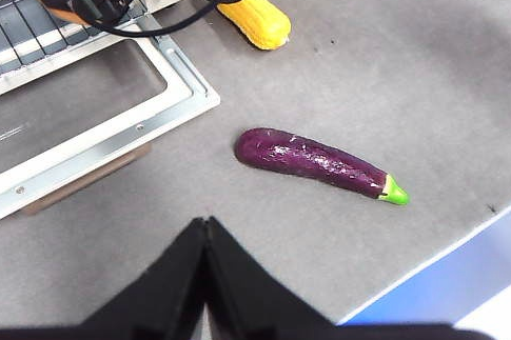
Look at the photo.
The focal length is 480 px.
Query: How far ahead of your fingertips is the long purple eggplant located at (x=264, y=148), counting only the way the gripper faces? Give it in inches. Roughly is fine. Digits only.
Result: 13
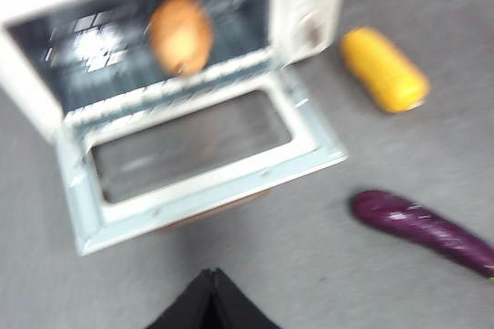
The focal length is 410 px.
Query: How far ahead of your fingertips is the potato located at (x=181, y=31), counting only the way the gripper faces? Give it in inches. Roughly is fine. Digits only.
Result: 13
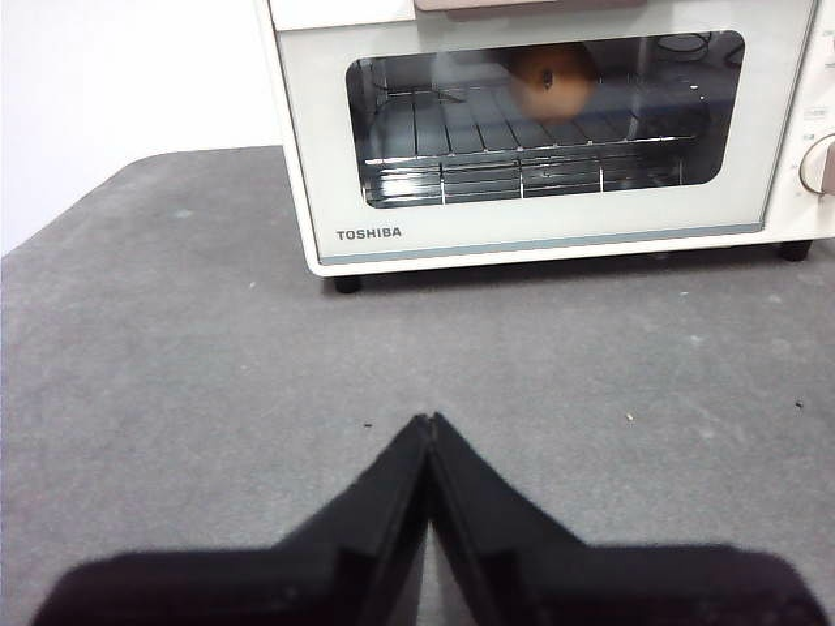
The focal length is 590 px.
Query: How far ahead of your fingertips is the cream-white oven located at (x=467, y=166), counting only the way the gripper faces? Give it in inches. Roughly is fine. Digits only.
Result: 11
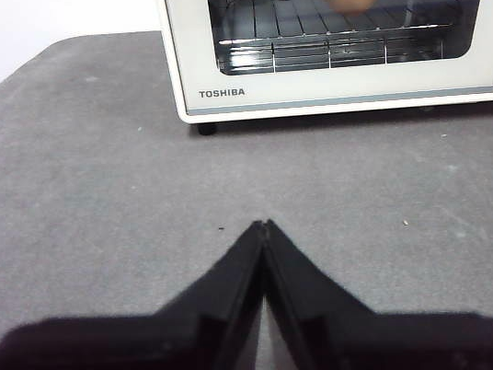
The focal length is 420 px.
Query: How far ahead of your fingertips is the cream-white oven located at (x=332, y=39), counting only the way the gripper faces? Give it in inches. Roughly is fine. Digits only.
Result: 11
